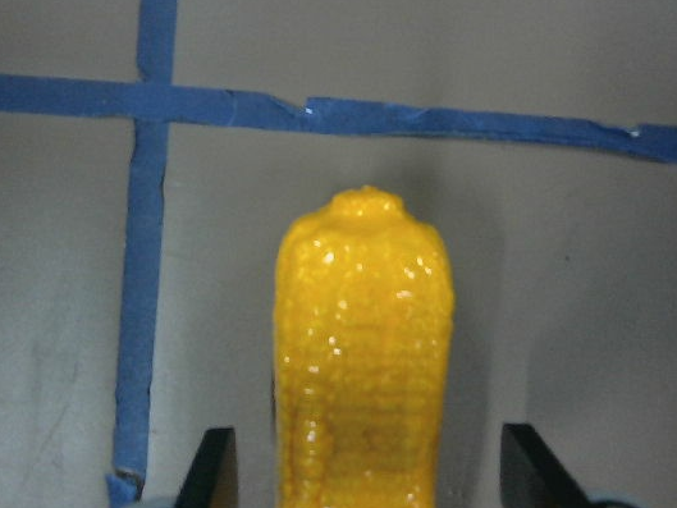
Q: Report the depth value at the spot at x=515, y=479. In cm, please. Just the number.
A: 14.3
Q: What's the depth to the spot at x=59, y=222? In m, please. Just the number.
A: 0.161
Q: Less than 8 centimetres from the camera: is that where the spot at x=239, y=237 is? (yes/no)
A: No
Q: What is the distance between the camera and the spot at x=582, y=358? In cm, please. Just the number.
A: 16.6
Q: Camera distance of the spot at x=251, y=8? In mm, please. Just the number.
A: 155
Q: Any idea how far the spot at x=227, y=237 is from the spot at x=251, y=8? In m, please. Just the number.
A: 0.062
